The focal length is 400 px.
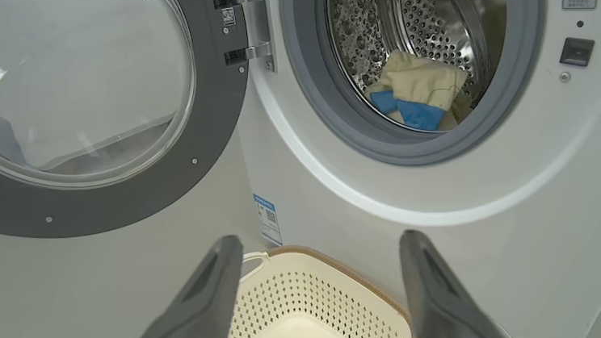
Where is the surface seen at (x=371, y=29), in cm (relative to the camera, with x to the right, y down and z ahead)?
(11.7, -22.8, 66.2)

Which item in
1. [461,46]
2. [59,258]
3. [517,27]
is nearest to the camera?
[517,27]

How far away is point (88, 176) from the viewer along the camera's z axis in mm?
513

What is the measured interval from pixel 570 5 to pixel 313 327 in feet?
1.850

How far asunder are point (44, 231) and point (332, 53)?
0.454 meters

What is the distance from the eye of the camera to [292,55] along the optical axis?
0.562m

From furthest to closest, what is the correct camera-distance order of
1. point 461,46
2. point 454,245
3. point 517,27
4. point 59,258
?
point 59,258, point 461,46, point 454,245, point 517,27

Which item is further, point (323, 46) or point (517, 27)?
point (323, 46)

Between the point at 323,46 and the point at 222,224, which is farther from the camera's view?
the point at 222,224

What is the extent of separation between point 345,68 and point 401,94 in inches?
3.79

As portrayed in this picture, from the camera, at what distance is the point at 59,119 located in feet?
1.550

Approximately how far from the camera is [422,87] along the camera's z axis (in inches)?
22.29

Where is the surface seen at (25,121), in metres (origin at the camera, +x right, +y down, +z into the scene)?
(-0.303, -0.052, 0.457)

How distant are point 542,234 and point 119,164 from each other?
1.645 feet

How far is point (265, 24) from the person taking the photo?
22.52 inches

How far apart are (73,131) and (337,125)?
1.074 ft

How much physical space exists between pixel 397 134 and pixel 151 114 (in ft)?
1.059

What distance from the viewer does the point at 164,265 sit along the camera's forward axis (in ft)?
2.818

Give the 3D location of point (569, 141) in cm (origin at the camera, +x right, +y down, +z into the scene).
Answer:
(24.1, -2.5, 34.6)

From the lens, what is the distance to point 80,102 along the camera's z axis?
0.478 meters

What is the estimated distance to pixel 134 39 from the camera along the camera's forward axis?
481 millimetres

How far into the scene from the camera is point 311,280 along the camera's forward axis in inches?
25.61

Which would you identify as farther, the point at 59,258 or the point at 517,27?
the point at 59,258
